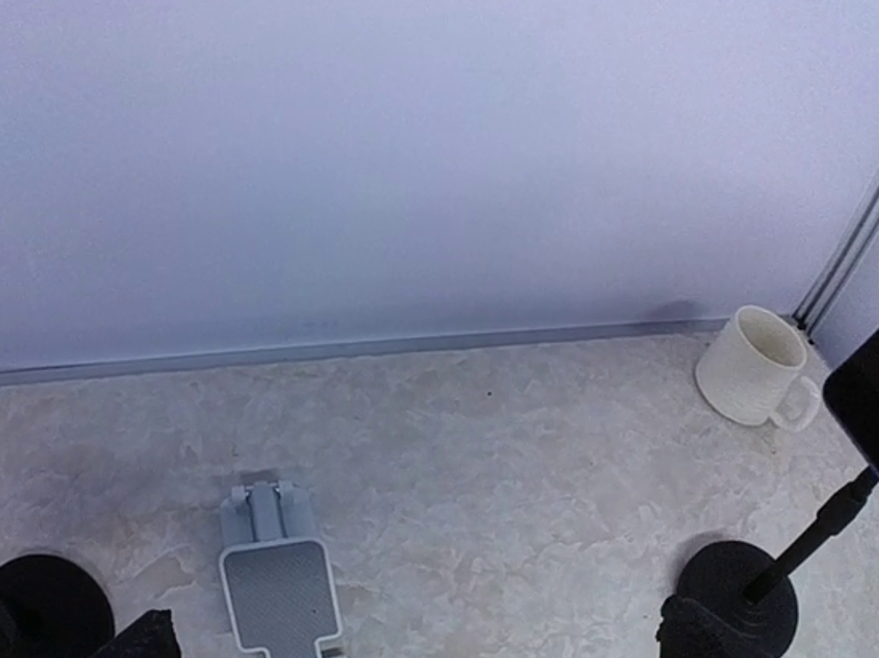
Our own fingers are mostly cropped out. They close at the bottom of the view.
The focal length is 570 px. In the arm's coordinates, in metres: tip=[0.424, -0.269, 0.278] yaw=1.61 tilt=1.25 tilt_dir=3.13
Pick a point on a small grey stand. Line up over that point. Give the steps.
Small grey stand: at (274, 562)
Where the gripper would land: below the image
Error right in the image ≈ -0.054 m
Error up in the image ≈ 0.109 m
Image right, in the arm's axes = (cos(yaw), sin(yaw)) = (cos(1.61), sin(1.61)) = (-0.039, 0.999)
Image up, in the arm's axes = (-sin(yaw), cos(yaw)) = (-0.999, -0.039)
Move = error right × image right + error up × image up = -0.054 × (-0.039, 0.999) + 0.109 × (-0.999, -0.039) = (-0.107, -0.058) m
New position = tip + move = (0.424, -0.269) + (-0.107, -0.058) = (0.317, -0.327) m
Distance to move = √((-0.107)² + (-0.058)²) = 0.122 m
Lined up already (within 0.02 m)? 0.122 ≥ 0.02, so no
